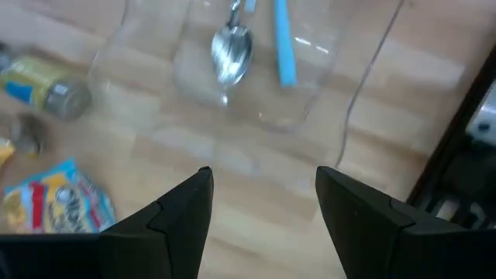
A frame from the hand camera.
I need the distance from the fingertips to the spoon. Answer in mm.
The gap is 165 millimeters.
